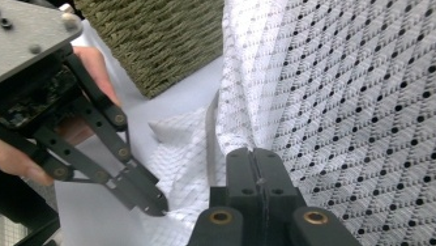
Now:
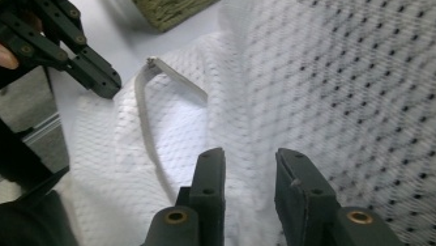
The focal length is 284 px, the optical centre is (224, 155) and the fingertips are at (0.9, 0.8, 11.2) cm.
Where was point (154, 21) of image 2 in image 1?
[143, 89]
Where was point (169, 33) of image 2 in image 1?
[157, 98]
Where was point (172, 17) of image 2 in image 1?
[159, 85]
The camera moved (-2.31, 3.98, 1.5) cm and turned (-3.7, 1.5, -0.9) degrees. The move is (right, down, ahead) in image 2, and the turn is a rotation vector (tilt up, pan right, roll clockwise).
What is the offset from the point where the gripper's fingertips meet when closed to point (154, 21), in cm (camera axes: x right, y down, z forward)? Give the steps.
Same point in image 1: (143, 89)
Lens distortion: small
With the camera's turn undone = (143, 89) rotated by (3.7, -1.5, 0.9) degrees = (135, 67)
Disparity in y = 67 - 21 = 46 px
Pixels from centre = 67 - 155 = -88 px
Depth = (focal length · move down - pixels from centre · move ahead) / disparity = (284 · 3.98 - (-88) · 1.5) / 46 = (1130.32 - (-132)) / 46 = 1262.32 / 46 = 27.4 cm
Right of the camera = (x - centre x) · depth / focal length = (154 - 224) · 27.4 / 284 = -6.8 cm
Down from the camera = (y - centre y) · depth / focal length = (21 - 155) · 27.4 / 284 = -12.9 cm
From the fingertips = (right, down, depth) - fingertips = (-6.8, -12.9, 27.4) - (0.9, 0.8, 11.2) = (-7.7, -13.7, 16.2) cm
If I closed now, would that point be between the fingertips? no
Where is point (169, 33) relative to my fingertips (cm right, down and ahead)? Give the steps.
Same point in image 1: (157, 98)
Lens distortion: small
With the camera's turn undone = (157, 98) rotated by (3.7, -1.5, 0.9) degrees = (149, 77)
Disparity in y = 77 - 33 = 44 px
Pixels from centre = 77 - 155 = -78 px
Depth = (focal length · move down - pixels from centre · move ahead) / disparity = (284 · 3.98 - (-78) · 1.5) / 44 = (1130.32 - (-117)) / 44 = 1247.32 / 44 = 28.3 cm
Right of the camera = (x - centre x) · depth / focal length = (169 - 224) · 28.3 / 284 = -5.5 cm
Down from the camera = (y - centre y) · depth / focal length = (33 - 155) · 28.3 / 284 = -12.2 cm
From the fingertips = (right, down, depth) - fingertips = (-5.5, -12.2, 28.3) - (0.9, 0.8, 11.2) = (-6.4, -13.0, 17.1) cm
If I closed now, would that point be between the fingertips? no
